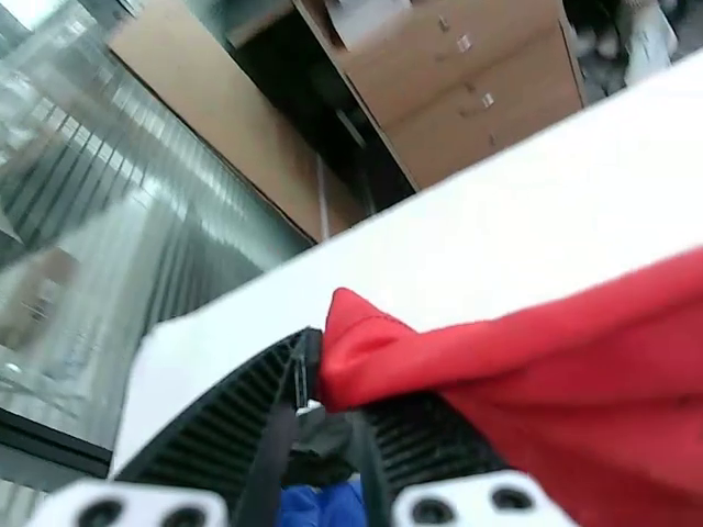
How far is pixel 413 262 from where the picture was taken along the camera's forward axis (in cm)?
54.7

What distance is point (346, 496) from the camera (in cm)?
38.9

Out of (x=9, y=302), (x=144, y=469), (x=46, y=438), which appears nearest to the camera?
(x=144, y=469)

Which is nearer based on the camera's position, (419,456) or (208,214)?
(419,456)

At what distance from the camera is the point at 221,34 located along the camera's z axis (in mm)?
1649

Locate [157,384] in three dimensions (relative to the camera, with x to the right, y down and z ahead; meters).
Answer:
(-0.260, 0.162, 0.667)

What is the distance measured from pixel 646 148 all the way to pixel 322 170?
57.99 inches

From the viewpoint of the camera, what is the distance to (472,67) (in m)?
1.282

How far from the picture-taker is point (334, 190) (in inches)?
74.43

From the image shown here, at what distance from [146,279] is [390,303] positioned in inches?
22.19

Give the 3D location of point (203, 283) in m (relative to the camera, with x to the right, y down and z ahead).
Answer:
(-0.309, 0.042, 1.037)

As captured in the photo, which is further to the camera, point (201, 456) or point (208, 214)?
point (208, 214)

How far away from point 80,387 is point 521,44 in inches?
46.99

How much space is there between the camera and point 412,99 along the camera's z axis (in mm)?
1360

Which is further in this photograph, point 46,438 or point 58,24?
point 58,24

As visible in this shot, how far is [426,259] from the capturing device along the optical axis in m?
0.540

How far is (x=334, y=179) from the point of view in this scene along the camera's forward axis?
1942 mm

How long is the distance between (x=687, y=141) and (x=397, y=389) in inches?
19.04

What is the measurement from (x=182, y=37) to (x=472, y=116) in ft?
2.697

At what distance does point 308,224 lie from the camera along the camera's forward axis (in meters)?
1.572

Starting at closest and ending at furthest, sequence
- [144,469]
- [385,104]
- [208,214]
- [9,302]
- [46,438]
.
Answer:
1. [144,469]
2. [46,438]
3. [9,302]
4. [208,214]
5. [385,104]

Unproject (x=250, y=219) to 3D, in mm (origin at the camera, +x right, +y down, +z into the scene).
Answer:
(-271, -120, 1333)

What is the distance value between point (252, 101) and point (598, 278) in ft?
4.531
